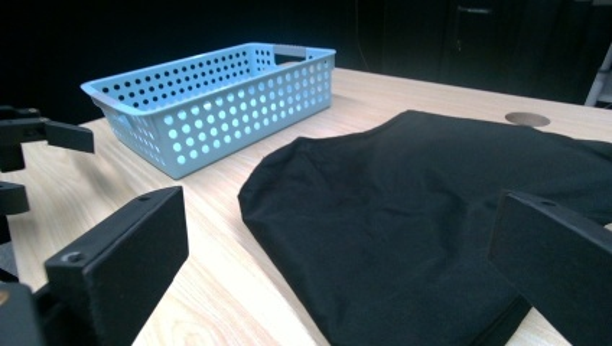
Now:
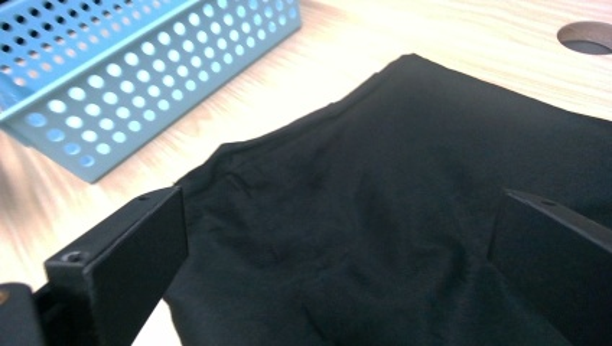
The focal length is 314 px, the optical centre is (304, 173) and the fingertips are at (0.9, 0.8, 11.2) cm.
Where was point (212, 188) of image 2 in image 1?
[292, 160]
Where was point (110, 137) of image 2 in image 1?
[200, 147]
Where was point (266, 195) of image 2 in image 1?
[326, 168]
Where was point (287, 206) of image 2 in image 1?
[340, 176]
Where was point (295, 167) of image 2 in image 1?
[344, 157]
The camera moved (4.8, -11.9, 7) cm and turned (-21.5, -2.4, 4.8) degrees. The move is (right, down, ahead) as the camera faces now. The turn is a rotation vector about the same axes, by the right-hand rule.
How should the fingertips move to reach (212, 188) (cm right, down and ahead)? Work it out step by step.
Same point in image 1: (292, 160)
Lens distortion: small
Corrected for the turn = (292, 160) rotated by (21.5, 2.4, -4.8) degrees = (298, 35)
Shift in y = 35 - 188 = -153 px
Pixels from centre = 35 - 173 = -138 px
Depth = (focal length * move down - pixels from centre * move ahead) / shift = (314 * (-11.9) - (-138) * 7) / (-153) = (-3736.6 - (-966)) / (-153) = -2770.6 / (-153) = 18.1 cm
Right of the camera = (x - centre x) * depth / focal length = (212 - 304) * 18.1 / 314 = -5.3 cm
Down from the camera = (y - centre y) * depth / focal length = (188 - 173) * 18.1 / 314 = 0.9 cm
Offset = (right, down, depth) - fingertips = (-5.3, 0.9, 18.1) - (0.9, 0.8, 11.2) = (-6.2, 0.1, 6.9) cm
Between the fingers? no
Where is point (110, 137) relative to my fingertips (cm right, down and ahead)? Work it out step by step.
Same point in image 1: (200, 147)
Lens distortion: small
Corrected for the turn = (200, 147) rotated by (21.5, 2.4, -4.8) degrees = (197, 29)
Shift in y = 29 - 137 = -108 px
Pixels from centre = 29 - 173 = -144 px
Depth = (focal length * move down - pixels from centre * move ahead) / shift = (314 * (-11.9) - (-144) * 7) / (-108) = (-3736.6 - (-1008)) / (-108) = -2728.6 / (-108) = 25.3 cm
Right of the camera: about -15.8 cm
Down from the camera: about -3.0 cm
Offset = (right, down, depth) - fingertips = (-15.8, -3.0, 25.3) - (0.9, 0.8, 11.2) = (-16.7, -3.8, 14.1) cm
Between the fingers? no
